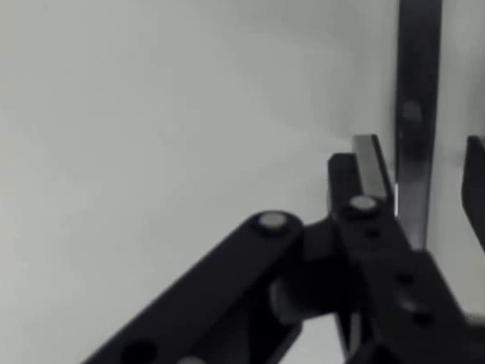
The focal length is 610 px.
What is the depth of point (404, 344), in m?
0.081
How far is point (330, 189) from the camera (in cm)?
13.8
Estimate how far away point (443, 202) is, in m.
0.180
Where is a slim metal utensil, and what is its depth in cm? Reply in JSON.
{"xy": [420, 24], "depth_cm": 16.1}
